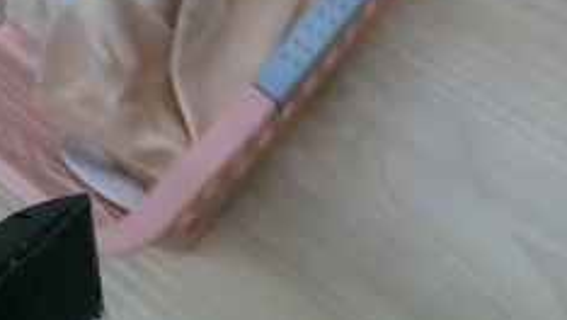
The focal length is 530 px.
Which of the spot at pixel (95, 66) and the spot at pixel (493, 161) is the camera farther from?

The spot at pixel (493, 161).

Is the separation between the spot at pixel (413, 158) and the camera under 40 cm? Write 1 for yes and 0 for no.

1

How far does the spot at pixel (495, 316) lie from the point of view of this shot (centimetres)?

About 20.7 cm.

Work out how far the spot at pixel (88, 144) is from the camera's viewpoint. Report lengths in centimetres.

About 21.9 cm.

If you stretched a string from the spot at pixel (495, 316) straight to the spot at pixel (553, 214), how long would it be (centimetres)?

About 5.0 cm.

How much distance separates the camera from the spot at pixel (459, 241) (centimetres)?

About 21.6 cm.

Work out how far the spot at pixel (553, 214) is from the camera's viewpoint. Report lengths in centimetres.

About 21.5 cm.

